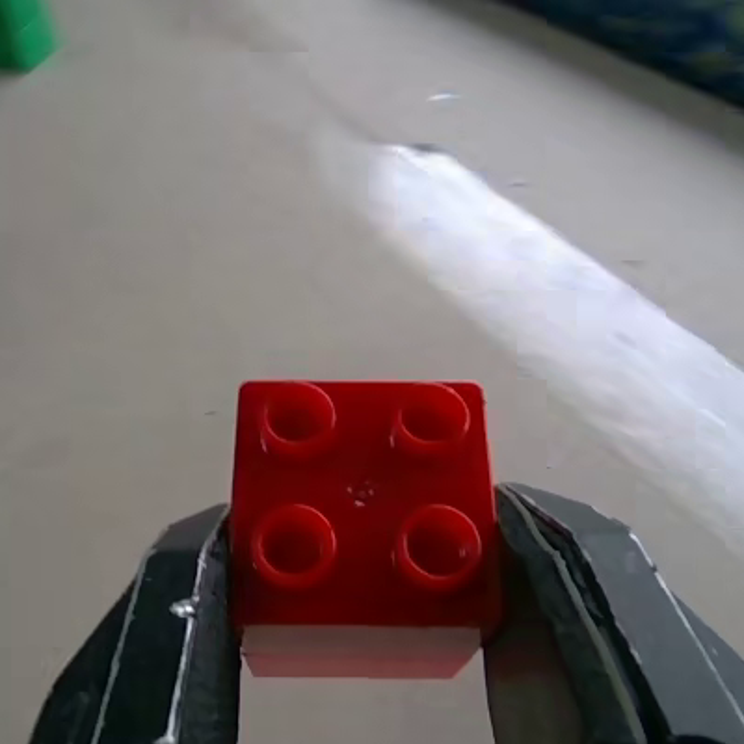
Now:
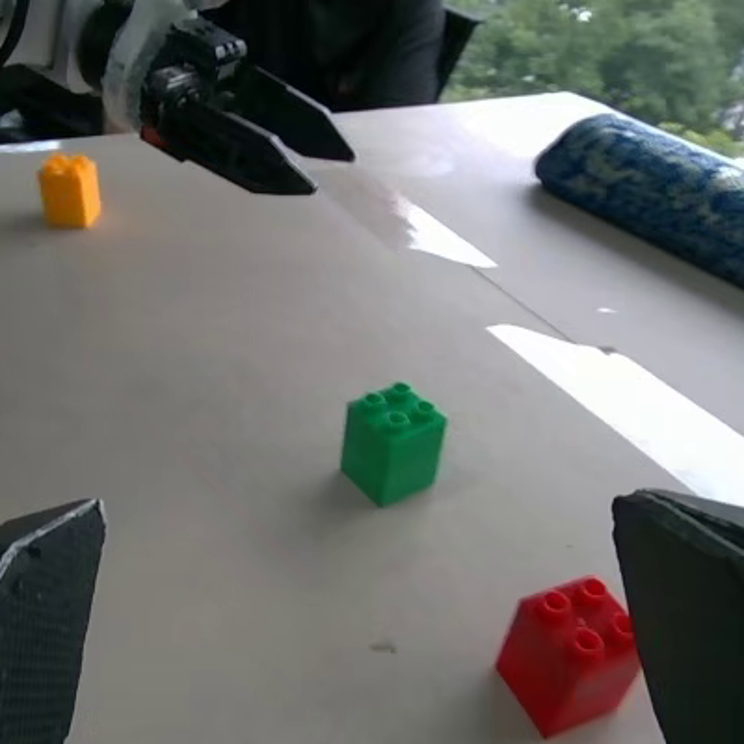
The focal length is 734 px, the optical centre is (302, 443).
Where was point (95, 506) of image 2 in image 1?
on the gripper
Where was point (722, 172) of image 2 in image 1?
out of view
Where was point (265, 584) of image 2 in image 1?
out of view
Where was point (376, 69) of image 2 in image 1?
out of view
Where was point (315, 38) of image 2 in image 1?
out of view
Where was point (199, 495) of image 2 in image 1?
out of view
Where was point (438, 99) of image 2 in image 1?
out of view
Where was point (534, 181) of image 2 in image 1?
out of view
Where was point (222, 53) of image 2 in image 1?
out of view
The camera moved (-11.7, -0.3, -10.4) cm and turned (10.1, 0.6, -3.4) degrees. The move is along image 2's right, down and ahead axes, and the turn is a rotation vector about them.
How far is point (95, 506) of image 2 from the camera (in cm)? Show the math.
Match in image 1: it moves with the camera, so can't triangulate
Depth by eye ≈ 9.8 cm
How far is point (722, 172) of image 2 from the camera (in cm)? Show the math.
Match in image 1: out of view, so can't triangulate
Depth by eye ≈ 48.4 cm
